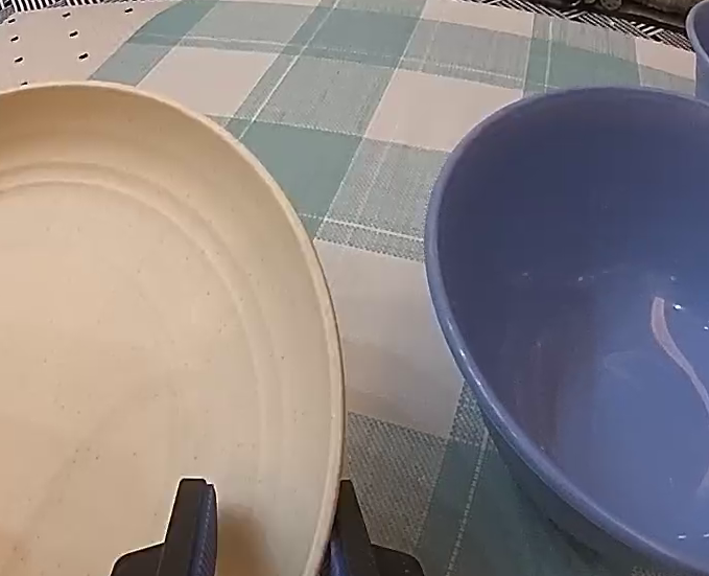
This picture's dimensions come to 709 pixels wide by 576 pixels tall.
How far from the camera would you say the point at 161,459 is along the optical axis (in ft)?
0.42

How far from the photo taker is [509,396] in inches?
8.44

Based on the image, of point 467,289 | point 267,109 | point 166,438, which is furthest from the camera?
point 267,109

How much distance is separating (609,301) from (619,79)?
0.22 metres

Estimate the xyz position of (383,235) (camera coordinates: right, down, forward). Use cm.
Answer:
(1.4, -2.4, 29.8)

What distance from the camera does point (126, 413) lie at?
0.13 metres

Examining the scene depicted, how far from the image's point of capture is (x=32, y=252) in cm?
14.1

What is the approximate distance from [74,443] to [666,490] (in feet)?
0.63

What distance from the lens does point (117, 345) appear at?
0.14m

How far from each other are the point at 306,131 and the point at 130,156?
214 millimetres

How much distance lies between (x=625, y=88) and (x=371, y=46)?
231mm

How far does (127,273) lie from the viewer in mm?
142

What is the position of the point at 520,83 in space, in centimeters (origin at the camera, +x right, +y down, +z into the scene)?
(10.7, -12.9, 38.3)

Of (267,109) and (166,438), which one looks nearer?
(166,438)

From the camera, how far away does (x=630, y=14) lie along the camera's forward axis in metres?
1.48

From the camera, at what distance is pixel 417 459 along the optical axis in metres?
0.23

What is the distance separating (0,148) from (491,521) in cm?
19.3

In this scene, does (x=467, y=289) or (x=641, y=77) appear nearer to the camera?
(x=467, y=289)

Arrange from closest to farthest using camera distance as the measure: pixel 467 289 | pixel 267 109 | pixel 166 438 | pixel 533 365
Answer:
pixel 166 438 → pixel 467 289 → pixel 533 365 → pixel 267 109

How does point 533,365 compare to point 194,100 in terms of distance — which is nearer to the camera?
point 533,365

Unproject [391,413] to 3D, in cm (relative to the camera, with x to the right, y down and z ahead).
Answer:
(1.4, 4.7, 23.9)

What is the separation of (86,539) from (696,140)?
24.4 centimetres

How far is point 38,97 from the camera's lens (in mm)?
145
